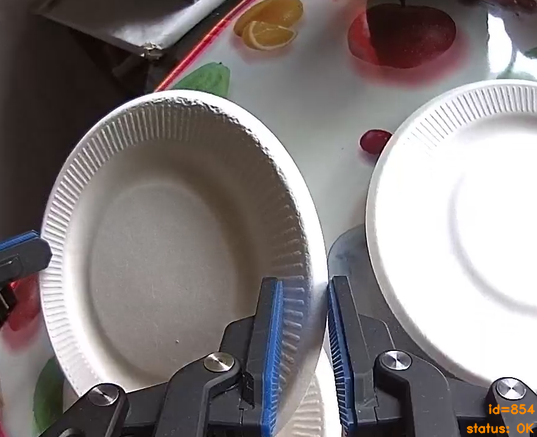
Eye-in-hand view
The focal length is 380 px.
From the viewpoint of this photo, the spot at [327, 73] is 24.8 centimeters away.
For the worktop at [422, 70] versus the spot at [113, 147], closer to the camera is the spot at [113, 147].
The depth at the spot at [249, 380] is 7.8 centimeters.
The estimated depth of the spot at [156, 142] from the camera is 16.9 centimeters.
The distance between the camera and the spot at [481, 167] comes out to 17.9 centimeters.
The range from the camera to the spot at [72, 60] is 90.5 centimeters.
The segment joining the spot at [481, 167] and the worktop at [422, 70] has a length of 8.3 centimeters.
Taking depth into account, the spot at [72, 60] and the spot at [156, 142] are 99.0 centimeters apart.
